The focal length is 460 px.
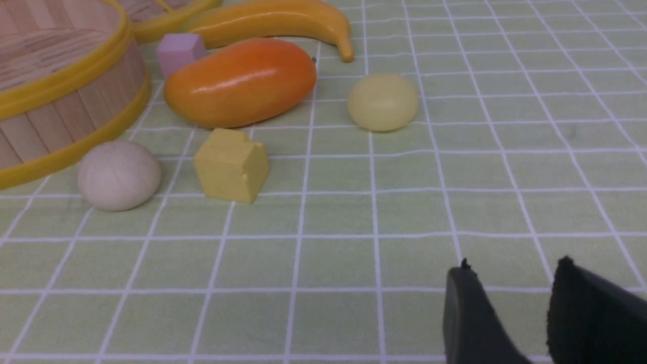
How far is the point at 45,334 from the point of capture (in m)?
0.251

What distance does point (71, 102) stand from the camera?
338 millimetres

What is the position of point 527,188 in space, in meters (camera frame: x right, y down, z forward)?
(0.132, -0.001, 0.313)

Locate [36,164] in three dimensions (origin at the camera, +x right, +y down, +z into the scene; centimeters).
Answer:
(-22.0, -1.9, 34.1)

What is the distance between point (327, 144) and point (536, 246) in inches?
6.58

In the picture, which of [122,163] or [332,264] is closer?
[332,264]

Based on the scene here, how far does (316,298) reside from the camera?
259 millimetres

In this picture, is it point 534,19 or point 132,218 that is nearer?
point 132,218

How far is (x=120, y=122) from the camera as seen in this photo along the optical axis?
0.380 meters

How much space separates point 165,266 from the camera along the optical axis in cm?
28.1

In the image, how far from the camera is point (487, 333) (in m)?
0.082

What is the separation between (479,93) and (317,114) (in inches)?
5.63

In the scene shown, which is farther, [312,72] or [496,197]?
[312,72]

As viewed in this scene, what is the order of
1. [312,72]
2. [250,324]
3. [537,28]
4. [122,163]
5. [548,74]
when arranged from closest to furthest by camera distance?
[250,324] → [122,163] → [312,72] → [548,74] → [537,28]

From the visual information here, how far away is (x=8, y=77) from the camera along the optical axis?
40.8 cm

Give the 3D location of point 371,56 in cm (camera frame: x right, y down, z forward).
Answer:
(3.8, -13.4, 46.0)

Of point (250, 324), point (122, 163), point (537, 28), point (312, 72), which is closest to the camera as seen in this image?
point (250, 324)

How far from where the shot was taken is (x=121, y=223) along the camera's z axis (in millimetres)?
309

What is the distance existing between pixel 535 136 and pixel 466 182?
0.256ft

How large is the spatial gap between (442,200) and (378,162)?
2.28 inches

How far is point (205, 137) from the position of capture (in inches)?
14.73

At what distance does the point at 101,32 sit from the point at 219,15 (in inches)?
4.65

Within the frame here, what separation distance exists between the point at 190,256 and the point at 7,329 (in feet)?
0.341
